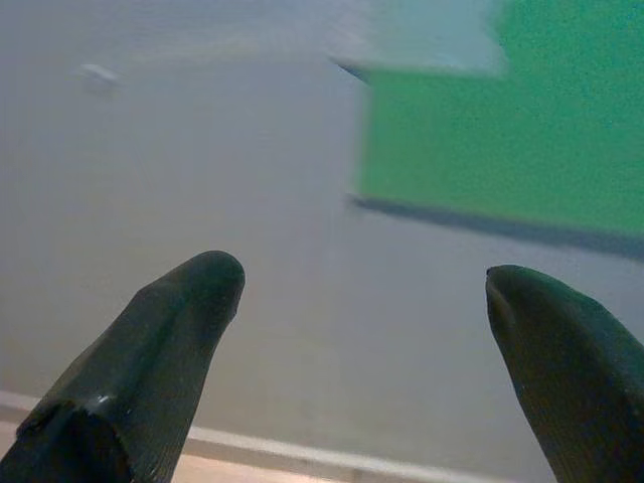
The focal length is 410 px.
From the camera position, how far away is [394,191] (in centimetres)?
31.0

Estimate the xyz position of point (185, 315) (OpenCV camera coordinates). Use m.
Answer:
(-0.025, 0.013, 0.073)

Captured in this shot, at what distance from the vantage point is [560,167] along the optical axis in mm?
264

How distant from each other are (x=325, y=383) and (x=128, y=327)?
1.597ft

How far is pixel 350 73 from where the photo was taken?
0.27 metres

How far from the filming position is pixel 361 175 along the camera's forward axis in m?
0.31

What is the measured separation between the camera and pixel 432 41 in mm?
240

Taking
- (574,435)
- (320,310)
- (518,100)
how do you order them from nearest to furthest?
(574,435), (518,100), (320,310)

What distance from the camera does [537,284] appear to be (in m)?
0.08

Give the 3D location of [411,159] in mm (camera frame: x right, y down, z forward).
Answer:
(60, -57, 290)

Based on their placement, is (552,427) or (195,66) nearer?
(552,427)

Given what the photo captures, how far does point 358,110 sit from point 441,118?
5.5 centimetres

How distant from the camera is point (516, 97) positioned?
24.7 cm

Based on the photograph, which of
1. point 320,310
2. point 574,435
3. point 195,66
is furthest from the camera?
point 320,310

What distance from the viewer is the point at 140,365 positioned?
0.202 feet

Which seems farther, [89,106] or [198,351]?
[89,106]

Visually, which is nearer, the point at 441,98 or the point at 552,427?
the point at 552,427

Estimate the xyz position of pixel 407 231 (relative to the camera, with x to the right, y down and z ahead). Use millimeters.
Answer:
(65, -7, 330)

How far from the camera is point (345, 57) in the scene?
261 millimetres

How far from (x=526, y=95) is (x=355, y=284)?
0.699 ft

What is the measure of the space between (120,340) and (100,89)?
340 mm
